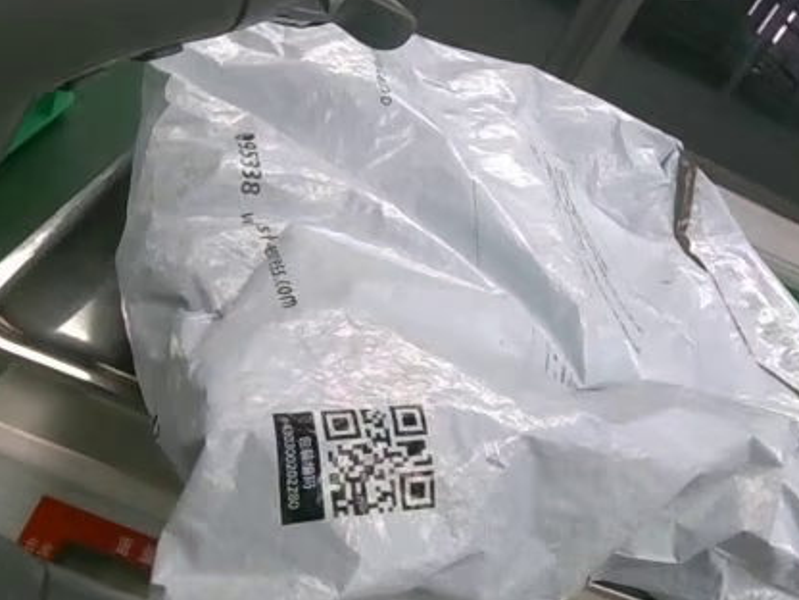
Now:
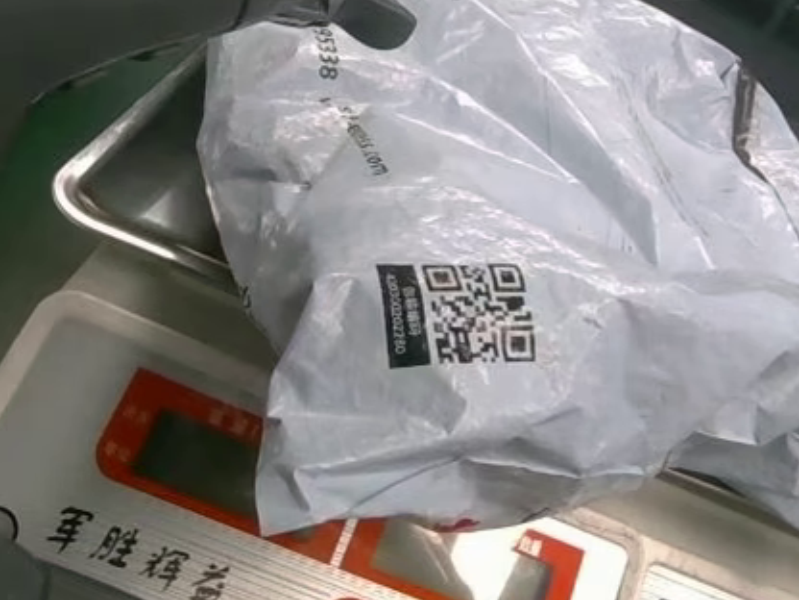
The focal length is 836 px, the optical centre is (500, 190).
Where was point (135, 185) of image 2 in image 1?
[55, 294]
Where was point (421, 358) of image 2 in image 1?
[315, 512]
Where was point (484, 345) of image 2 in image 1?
[382, 494]
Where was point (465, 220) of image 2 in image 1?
[371, 357]
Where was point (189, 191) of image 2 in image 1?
[110, 301]
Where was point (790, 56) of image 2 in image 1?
[747, 117]
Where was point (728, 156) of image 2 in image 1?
[669, 244]
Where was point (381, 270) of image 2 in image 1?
[278, 419]
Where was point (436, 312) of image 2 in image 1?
[333, 462]
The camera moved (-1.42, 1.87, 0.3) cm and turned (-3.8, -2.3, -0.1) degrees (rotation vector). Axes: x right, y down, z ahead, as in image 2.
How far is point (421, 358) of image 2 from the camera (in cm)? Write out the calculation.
Match in image 1: (315, 512)
Lens distortion: small
With the camera's turn undone = (315, 512) rotated by (3.8, 2.3, 0.1) degrees = (353, 447)
Disparity in y = 447 - 358 = 89 px
Pixels from centre = 447 - 190 = 257 px
Depth = (focal length × move down - pixels from centre × move ahead) / disparity = (836 × 1.87 - 257 × 0.3) / 89 = (1563.32 - 77.1) / 89 = 1486.22 / 89 = 16.7 cm
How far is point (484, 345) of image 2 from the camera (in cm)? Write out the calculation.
Match in image 1: (382, 494)
Lens distortion: small
With the camera's turn undone = (382, 494) rotated by (3.8, 2.3, 0.1) degrees = (418, 431)
Disparity in y = 431 - 345 = 86 px
Pixels from centre = 431 - 190 = 241 px
Depth = (focal length × move down - pixels from centre × move ahead) / disparity = (836 × 1.87 - 241 × 0.3) / 86 = (1563.32 - 72.3) / 86 = 1491.02 / 86 = 17.3 cm
